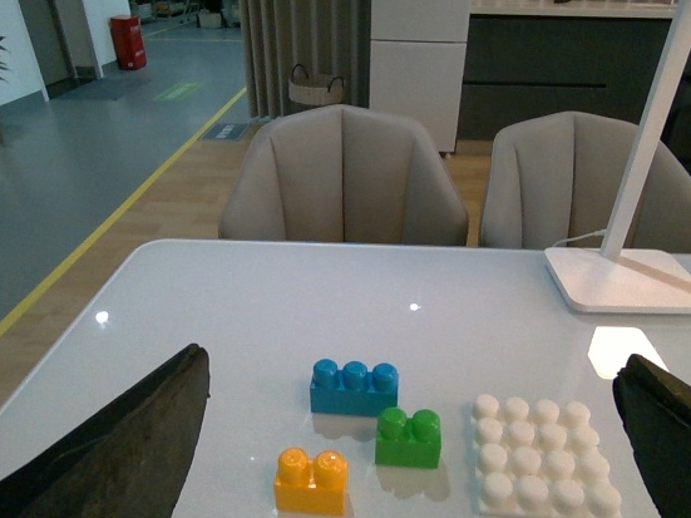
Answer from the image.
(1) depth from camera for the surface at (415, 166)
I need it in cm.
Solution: 95.8 centimetres
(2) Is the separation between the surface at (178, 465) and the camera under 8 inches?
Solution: yes
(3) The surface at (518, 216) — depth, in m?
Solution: 0.946 metres
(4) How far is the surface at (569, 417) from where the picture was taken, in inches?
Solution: 20.0 inches
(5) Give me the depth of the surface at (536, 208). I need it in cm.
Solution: 96.6 centimetres
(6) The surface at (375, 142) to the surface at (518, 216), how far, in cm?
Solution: 31.0 centimetres
